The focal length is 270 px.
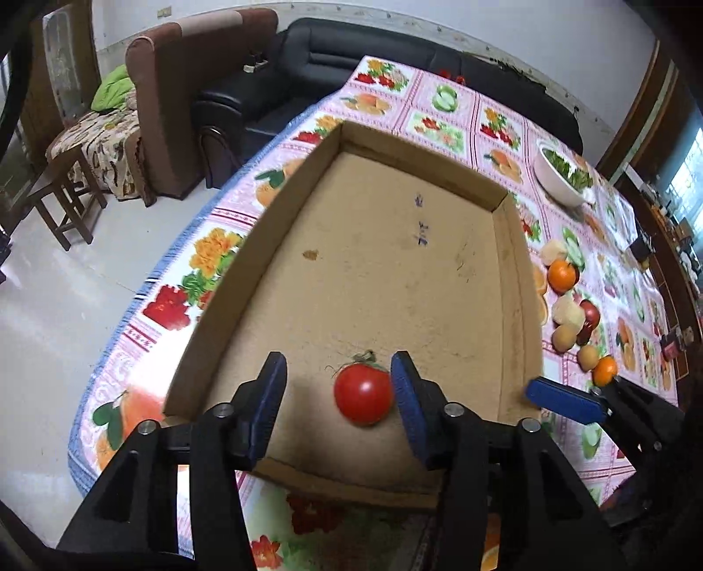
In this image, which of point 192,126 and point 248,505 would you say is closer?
point 248,505

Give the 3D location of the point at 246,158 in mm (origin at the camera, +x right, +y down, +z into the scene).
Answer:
(-419, -595, 1095)

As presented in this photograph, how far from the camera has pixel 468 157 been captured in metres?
0.337

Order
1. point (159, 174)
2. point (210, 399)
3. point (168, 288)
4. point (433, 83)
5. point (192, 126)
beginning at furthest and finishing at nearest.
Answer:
point (159, 174) → point (192, 126) → point (433, 83) → point (168, 288) → point (210, 399)

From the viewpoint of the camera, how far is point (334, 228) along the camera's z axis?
216 millimetres

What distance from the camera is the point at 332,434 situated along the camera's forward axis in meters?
0.139

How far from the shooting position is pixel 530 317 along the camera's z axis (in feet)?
0.565

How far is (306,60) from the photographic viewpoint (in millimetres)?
1067

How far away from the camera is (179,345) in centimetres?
14.9

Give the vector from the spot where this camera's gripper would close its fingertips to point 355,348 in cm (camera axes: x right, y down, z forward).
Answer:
(1.1, 0.3, 3.8)

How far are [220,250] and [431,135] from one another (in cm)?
34.2

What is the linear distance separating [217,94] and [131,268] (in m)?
0.890

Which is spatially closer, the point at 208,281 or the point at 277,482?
the point at 277,482

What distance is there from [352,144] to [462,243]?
0.159 meters

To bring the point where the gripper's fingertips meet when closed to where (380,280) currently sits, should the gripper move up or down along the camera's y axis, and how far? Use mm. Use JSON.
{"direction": "up", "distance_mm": 41}

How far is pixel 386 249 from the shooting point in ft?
0.699

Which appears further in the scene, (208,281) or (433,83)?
(433,83)

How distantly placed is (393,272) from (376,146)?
0.505 feet

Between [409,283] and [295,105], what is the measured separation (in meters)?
1.322

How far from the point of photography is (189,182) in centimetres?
121.0

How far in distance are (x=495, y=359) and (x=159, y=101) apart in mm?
1306

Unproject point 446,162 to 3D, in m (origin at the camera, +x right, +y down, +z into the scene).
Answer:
(0.117, -0.135, 0.252)

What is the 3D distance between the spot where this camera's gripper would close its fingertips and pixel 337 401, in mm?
31

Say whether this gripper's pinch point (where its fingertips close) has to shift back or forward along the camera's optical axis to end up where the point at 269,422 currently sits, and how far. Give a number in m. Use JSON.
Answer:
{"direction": "back", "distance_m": 0.046}

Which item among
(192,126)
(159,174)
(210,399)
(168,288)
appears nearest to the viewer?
(210,399)

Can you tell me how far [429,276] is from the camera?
20.7cm

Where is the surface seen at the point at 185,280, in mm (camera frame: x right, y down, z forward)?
(-110, -5, 174)
